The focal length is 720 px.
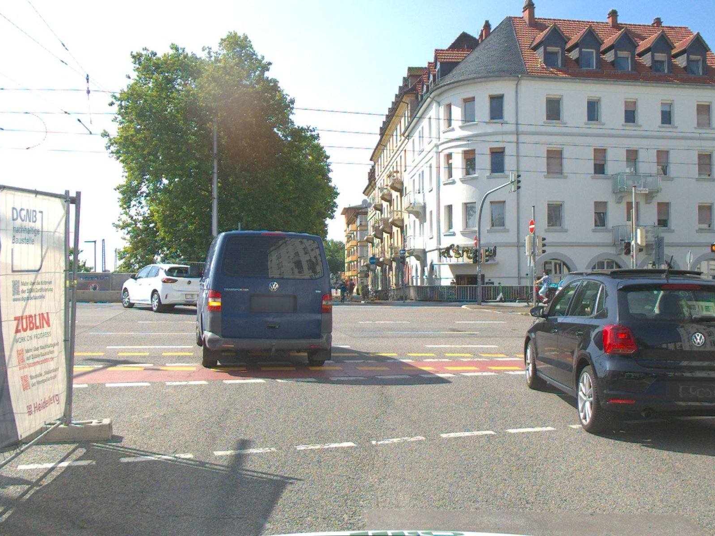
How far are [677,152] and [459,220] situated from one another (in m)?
15.9

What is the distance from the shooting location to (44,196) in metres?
5.64

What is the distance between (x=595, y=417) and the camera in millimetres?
6567

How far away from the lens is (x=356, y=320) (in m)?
20.6

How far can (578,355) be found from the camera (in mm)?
6387

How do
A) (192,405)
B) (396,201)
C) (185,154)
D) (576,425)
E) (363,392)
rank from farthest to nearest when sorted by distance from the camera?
(396,201) → (185,154) → (363,392) → (192,405) → (576,425)

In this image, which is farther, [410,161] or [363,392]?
[410,161]

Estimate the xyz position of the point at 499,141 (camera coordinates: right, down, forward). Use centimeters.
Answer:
(947, -799, 4775)

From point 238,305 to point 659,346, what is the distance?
5.53 m

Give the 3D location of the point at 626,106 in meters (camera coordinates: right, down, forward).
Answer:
(18.51, -10.56, 49.32)

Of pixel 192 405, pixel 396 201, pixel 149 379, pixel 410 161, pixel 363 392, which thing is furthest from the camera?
pixel 396 201

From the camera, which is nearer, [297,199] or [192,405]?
[192,405]

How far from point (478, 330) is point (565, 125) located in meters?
33.6

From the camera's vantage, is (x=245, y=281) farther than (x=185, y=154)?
No

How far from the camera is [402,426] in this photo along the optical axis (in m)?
6.90

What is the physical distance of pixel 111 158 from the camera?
44136mm

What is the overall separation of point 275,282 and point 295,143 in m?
37.6

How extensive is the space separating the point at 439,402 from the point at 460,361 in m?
3.92

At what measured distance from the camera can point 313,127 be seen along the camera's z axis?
45834 mm

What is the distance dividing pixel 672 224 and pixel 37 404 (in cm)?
5053

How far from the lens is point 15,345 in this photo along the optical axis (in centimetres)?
513

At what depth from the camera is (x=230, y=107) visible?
42645mm

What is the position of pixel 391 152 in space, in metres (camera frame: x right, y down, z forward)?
(3.69, -12.07, 78.79)
